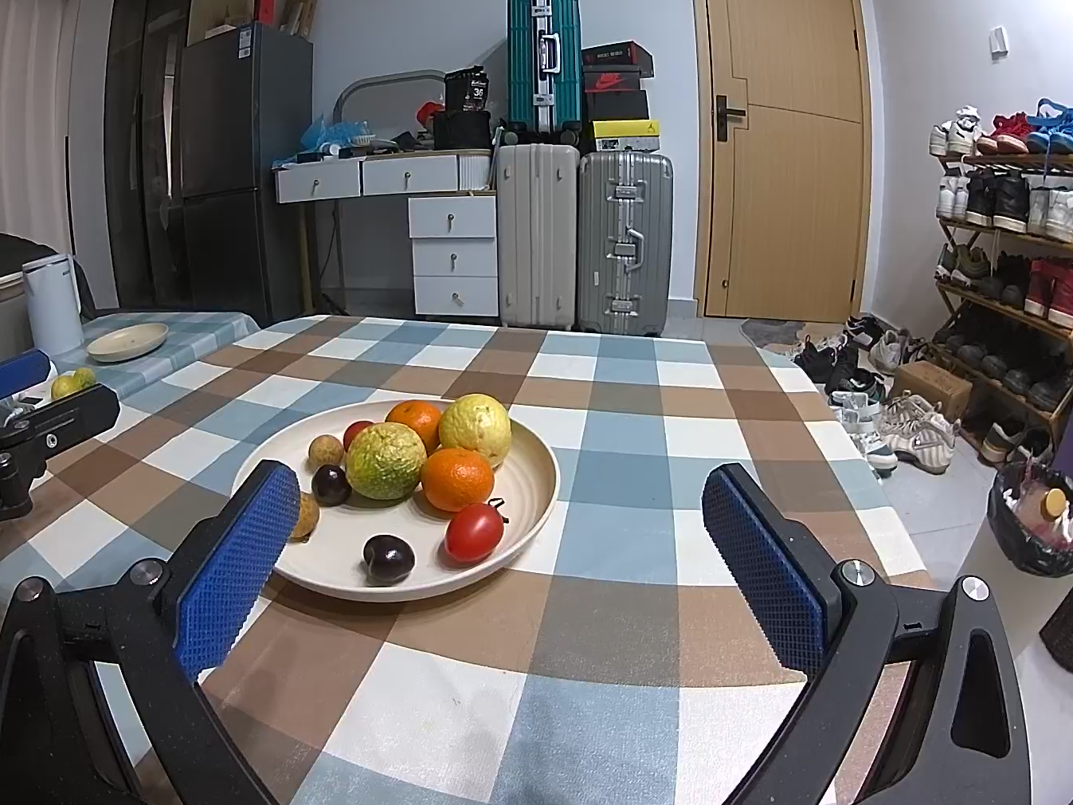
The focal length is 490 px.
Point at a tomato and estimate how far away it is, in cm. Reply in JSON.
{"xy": [476, 528], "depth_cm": 23.1}
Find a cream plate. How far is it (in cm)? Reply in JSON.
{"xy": [326, 563], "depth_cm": 23.1}
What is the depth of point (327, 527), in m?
0.260
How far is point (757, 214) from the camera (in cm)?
207.4
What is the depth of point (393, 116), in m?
2.163
